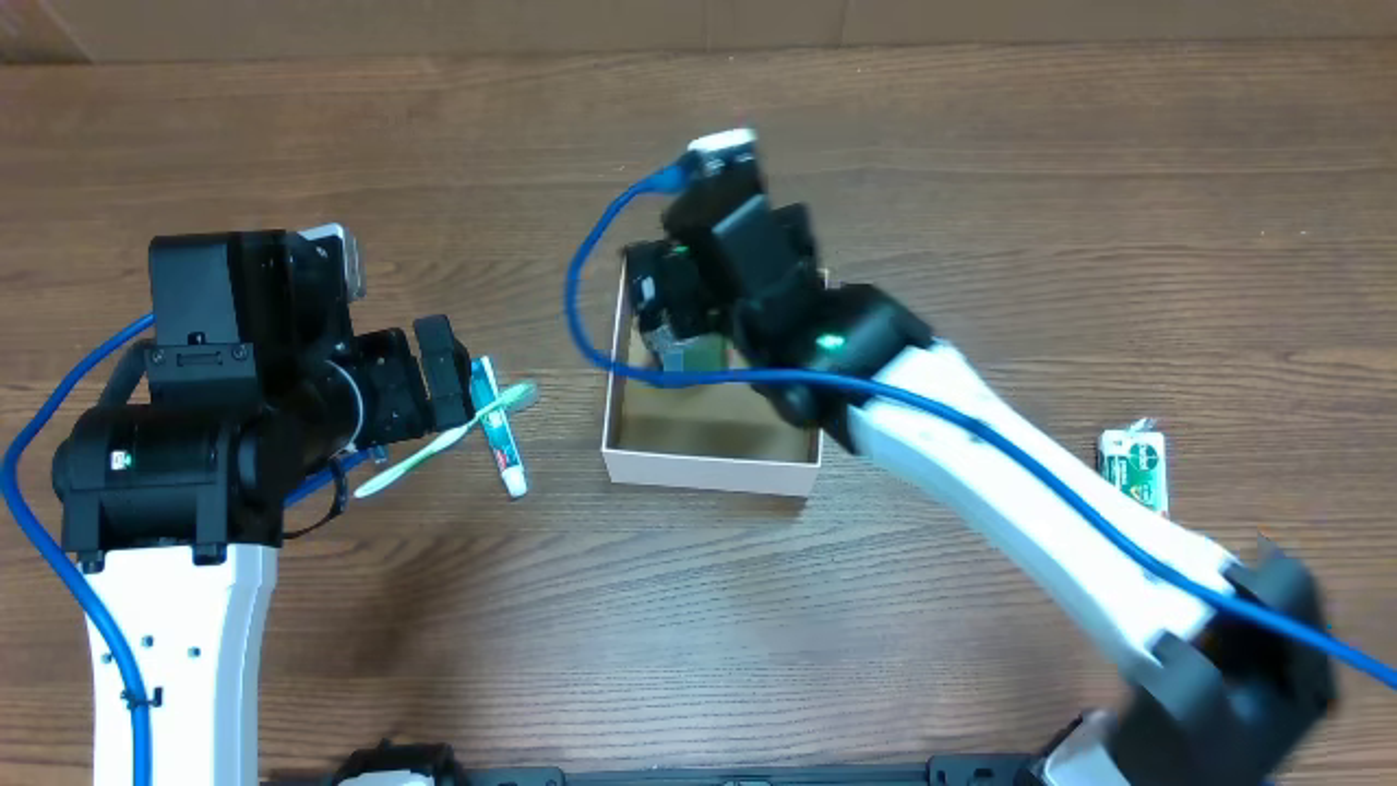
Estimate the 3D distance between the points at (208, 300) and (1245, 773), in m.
0.509
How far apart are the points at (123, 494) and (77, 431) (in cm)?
3.5
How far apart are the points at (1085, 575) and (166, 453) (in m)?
0.392
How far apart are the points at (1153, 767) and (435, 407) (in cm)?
42.2
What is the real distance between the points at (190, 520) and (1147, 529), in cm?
40.6
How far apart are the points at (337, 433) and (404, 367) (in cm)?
5.9
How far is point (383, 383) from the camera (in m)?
0.574
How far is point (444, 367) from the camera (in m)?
0.589
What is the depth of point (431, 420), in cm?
58.3
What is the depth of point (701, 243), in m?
0.554
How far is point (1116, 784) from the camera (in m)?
0.575
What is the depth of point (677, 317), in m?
0.685
